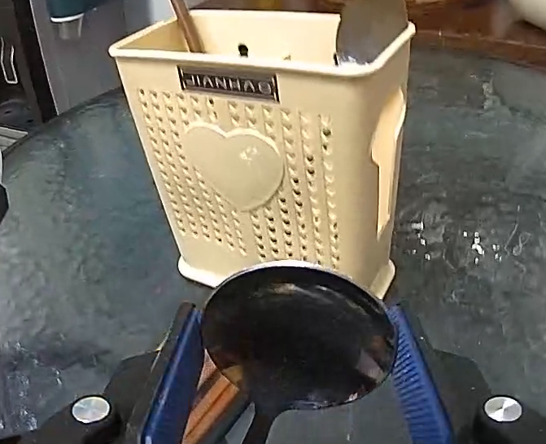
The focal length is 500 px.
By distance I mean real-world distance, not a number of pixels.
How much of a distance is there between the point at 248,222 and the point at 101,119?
362mm

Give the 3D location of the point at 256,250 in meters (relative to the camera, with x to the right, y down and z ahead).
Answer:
(-0.009, 0.016, 0.279)

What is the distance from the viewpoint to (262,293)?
119 mm

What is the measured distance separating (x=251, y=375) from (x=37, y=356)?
225mm

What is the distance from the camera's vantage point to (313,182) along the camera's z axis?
0.741 feet

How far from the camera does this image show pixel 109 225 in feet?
1.273

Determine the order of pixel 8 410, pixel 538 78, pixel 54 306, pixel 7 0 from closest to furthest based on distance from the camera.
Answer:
pixel 8 410 → pixel 54 306 → pixel 538 78 → pixel 7 0

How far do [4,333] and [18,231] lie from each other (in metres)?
0.119

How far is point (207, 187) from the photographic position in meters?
0.266

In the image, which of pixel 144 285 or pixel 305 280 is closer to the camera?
pixel 305 280

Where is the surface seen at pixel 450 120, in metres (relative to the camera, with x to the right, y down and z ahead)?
(0.175, -0.099, 0.467)

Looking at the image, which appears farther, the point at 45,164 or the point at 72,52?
the point at 72,52

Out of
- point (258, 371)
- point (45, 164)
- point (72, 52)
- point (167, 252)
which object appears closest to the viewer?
point (258, 371)

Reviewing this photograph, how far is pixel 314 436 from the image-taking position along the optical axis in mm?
231

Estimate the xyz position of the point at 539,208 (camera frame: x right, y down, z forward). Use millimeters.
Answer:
(204, -8, 346)

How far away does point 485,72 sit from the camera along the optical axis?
1.829 feet

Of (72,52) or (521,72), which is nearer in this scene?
(521,72)

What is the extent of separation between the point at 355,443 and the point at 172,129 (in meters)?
0.181

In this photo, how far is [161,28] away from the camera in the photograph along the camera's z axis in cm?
26.8

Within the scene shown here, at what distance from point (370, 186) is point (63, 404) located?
0.206 meters

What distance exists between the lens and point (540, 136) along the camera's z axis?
42.9cm

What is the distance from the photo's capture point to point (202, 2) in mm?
984

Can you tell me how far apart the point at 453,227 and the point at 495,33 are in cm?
47.9
